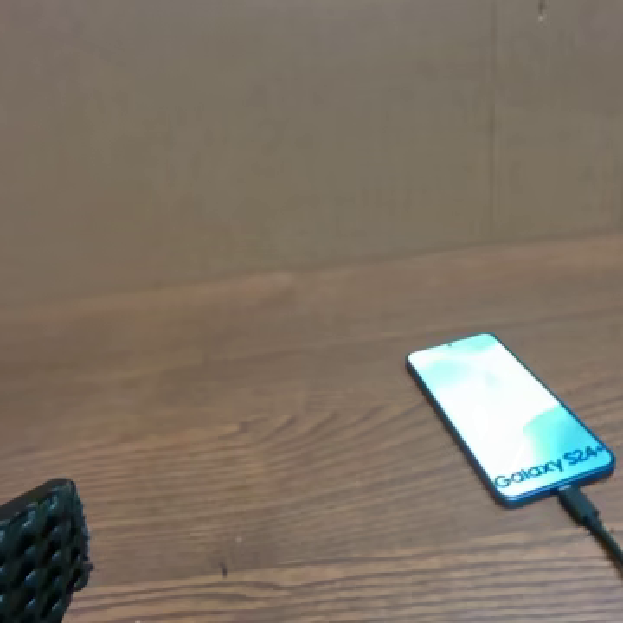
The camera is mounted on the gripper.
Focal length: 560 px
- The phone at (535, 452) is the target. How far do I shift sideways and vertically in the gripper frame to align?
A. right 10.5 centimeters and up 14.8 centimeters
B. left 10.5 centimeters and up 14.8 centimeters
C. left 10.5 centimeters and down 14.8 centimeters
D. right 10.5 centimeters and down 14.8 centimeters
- D
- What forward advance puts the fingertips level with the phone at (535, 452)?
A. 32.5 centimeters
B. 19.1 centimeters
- B
